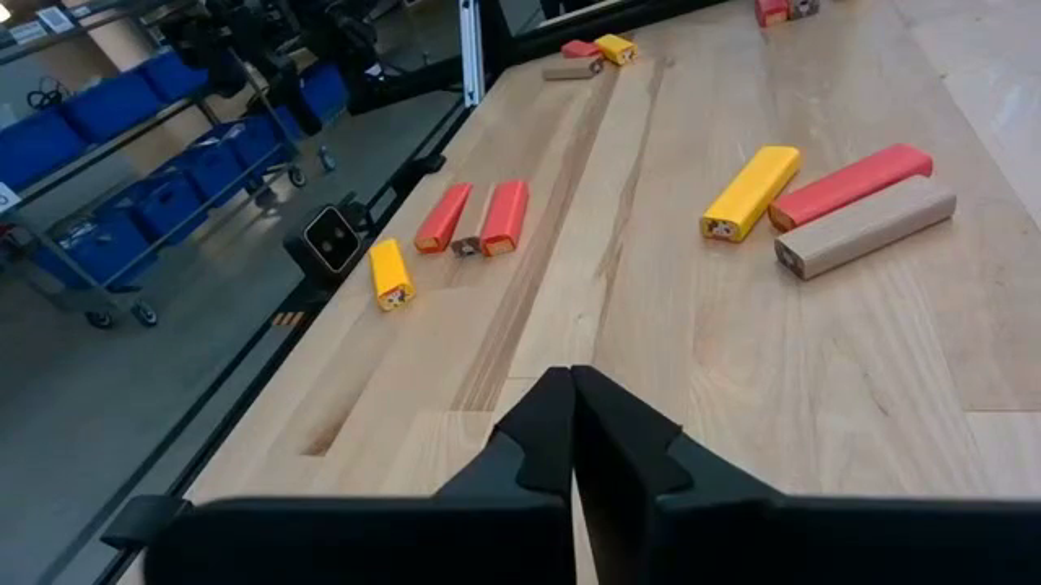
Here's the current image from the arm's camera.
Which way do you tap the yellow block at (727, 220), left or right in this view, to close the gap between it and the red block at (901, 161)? right
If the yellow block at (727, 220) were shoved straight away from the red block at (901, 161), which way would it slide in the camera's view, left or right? left
